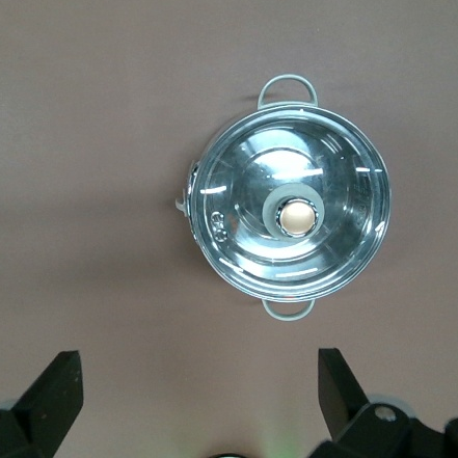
width across the lidded steel pot @ [288, 212] (millimetres) = 244
